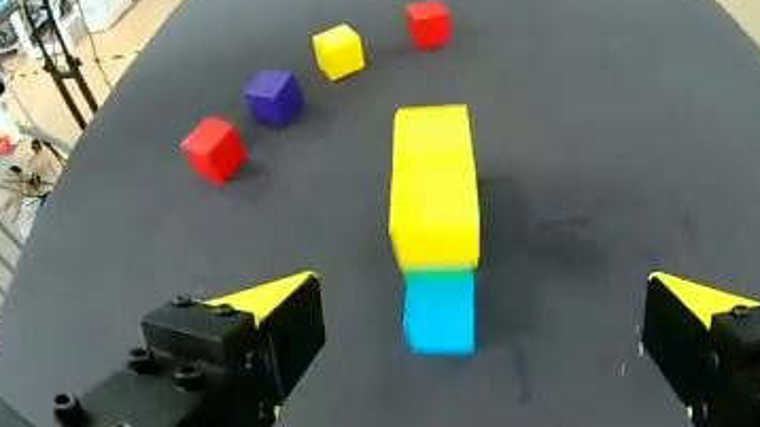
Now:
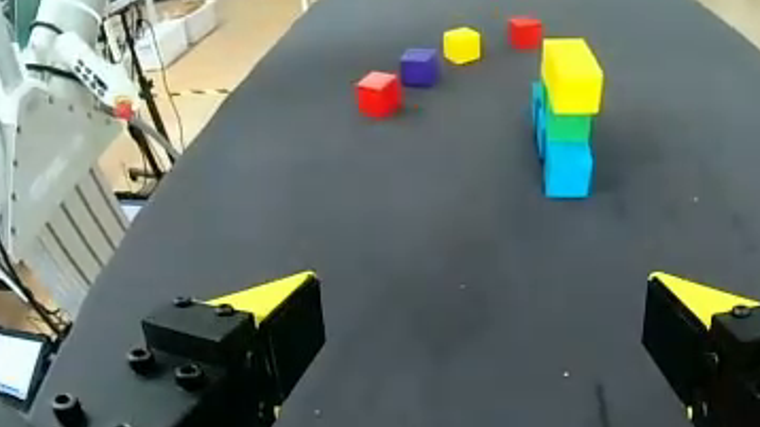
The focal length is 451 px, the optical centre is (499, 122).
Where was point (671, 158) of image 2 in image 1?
[616, 267]
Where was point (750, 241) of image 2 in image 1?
hidden
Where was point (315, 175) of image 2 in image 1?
[142, 287]
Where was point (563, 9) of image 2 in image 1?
out of view
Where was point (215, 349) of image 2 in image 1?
on the gripper
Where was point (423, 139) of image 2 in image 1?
[264, 229]
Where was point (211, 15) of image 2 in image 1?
out of view
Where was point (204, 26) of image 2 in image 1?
out of view
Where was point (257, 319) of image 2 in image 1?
on the gripper
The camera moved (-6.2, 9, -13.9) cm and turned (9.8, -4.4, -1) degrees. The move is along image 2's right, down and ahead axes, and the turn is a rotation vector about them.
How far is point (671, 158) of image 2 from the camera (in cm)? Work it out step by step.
Same point in image 1: (616, 267)
Lens distortion: too large to triangulate
Depth by eye: about 35.0 cm
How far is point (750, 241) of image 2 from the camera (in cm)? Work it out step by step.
Same point in image 1: hidden, so can't triangulate
Depth by eye: about 26.7 cm
